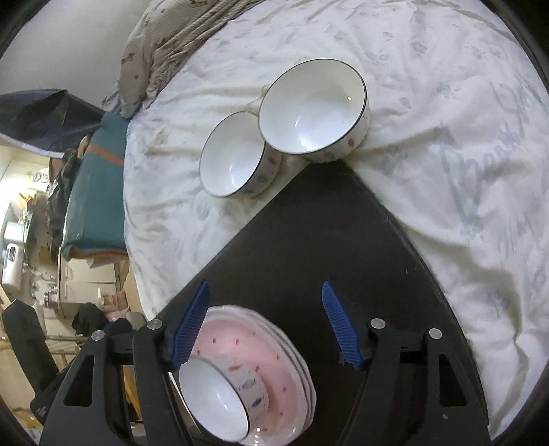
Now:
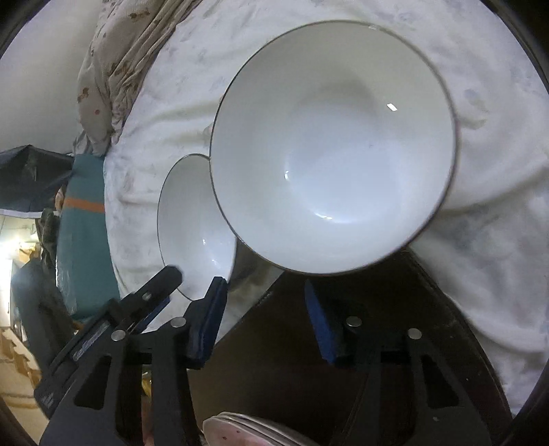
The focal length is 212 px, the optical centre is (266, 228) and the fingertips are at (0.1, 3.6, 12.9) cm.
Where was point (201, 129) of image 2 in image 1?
[243, 104]
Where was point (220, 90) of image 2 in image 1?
[263, 81]
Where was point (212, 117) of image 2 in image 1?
[255, 98]
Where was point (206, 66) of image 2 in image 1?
[255, 63]
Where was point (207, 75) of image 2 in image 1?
[255, 70]
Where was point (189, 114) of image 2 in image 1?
[235, 93]
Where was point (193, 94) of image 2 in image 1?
[241, 81]
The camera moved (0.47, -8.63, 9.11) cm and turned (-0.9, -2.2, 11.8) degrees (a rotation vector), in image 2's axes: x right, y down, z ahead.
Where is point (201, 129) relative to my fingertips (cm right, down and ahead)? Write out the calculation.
In image 1: (243, 104)
Lens distortion: too large to triangulate
Depth by eye ≈ 20.7 cm
Right of the camera ≈ -7.2 cm
Down from the camera ≈ -11.0 cm
Offset = (right, down, depth) − fingertips = (-7.2, -11.0, 20.7) − (0.1, 3.6, 12.9) = (-7.3, -14.6, 7.8) cm
Between the fingers? no
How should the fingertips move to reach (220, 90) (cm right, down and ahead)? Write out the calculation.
In image 1: (263, 81)
Lens distortion: too large to triangulate
Depth by eye ≈ 17.4 cm
Right of the camera ≈ -4.6 cm
Down from the camera ≈ -13.8 cm
Offset = (right, down, depth) − fingertips = (-4.6, -13.8, 17.4) − (0.1, 3.6, 12.9) = (-4.7, -17.4, 4.5) cm
Between the fingers? no
